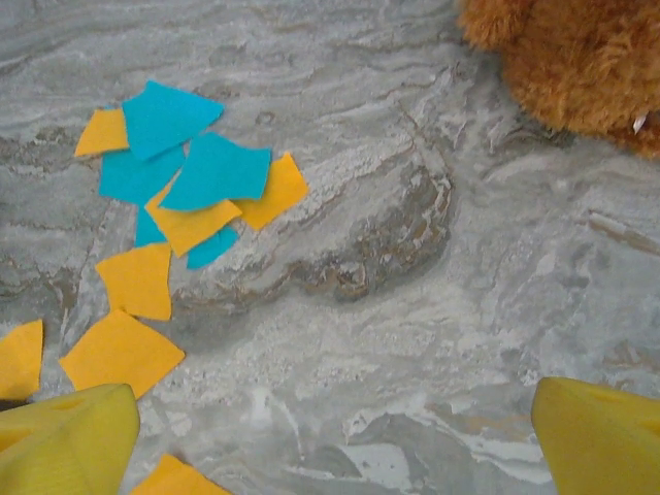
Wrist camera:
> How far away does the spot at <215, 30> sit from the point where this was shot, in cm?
~33.6 centimetres
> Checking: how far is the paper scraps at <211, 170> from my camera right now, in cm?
~27.5 centimetres
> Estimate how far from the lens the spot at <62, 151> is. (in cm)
~30.7 centimetres
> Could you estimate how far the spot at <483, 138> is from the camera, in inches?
~10.3 inches
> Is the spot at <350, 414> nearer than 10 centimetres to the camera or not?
no
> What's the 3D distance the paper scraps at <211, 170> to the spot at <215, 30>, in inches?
~5.7 inches
